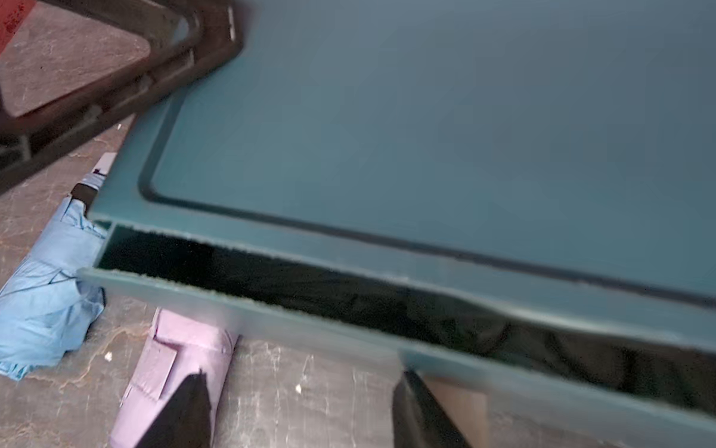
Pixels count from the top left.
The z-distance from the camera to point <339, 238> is 85mm.
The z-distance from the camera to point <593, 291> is 78mm.
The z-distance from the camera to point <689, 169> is 87mm.
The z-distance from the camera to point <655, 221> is 84mm.
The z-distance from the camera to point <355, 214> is 88mm.
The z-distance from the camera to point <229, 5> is 110mm.
